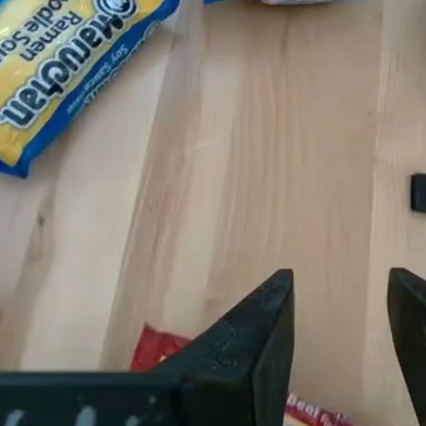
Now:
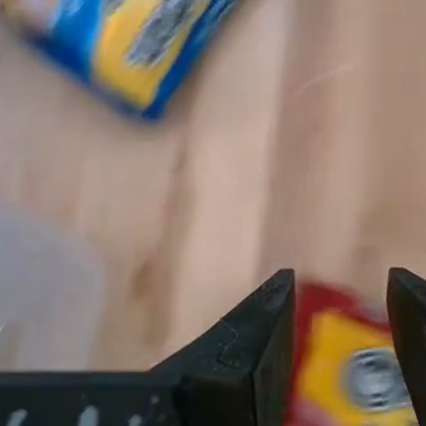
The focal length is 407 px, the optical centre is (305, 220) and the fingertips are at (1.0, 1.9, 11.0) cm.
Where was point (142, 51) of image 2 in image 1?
[14, 113]
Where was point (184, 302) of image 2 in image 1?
[36, 348]
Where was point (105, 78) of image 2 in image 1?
out of view
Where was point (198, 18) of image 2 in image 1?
[74, 88]
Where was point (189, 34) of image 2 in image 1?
[64, 101]
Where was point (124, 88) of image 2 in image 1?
out of view
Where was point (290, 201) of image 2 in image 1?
[149, 257]
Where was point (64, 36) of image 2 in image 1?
out of view
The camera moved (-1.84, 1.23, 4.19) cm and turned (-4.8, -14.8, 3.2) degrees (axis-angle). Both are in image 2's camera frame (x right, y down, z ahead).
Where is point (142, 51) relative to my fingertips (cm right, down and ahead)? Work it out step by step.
Same point in image 1: (14, 113)
Lens distortion: small
With the camera's turn undone = (14, 113) rotated by (4.8, 14.8, -3.2) degrees = (141, 105)
Parallax in y = 105 - 51 = 54 px
Pixels from centre = 105 - 220 = -115 px
Depth = (focal length * move down - pixels from centre * move ahead) / parallax = (407 * 1.23 - (-115) * 4.19) / 54 = (500.61 - (-481.85)) / 54 = 982.46 / 54 = 18.2 cm
Right of the camera = (x - centre x) * depth / focal length = (142 - 305) * 18.2 / 407 = -7.3 cm
Down from the camera = (y - centre y) * depth / focal length = (51 - 220) * 18.2 / 407 = -7.6 cm
Offset = (right, down, depth) - fingertips = (-7.3, -7.6, 18.2) - (1.0, 1.9, 11.0) = (-8.3, -9.5, 7.2) cm
Between the fingers? no
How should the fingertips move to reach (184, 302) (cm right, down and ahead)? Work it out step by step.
Same point in image 1: (36, 348)
Lens distortion: small
With the camera's turn undone = (36, 348) rotated by (4.8, 14.8, -3.2) degrees = (177, 309)
Parallax in x = 177 - 184 = -7 px, too small to triangulate
Estimated depth: about 18.9 cm
Right of the camera = (x - centre x) * depth / focal length = (184 - 305) * 18.9 / 407 = -5.6 cm
Down from the camera = (y - centre y) * depth / focal length = (302 - 220) * 18.9 / 407 = 3.8 cm
Offset = (right, down, depth) - fingertips = (-5.6, 3.8, 18.9) - (1.0, 1.9, 11.0) = (-6.6, 1.9, 7.9) cm
Between the fingers? no
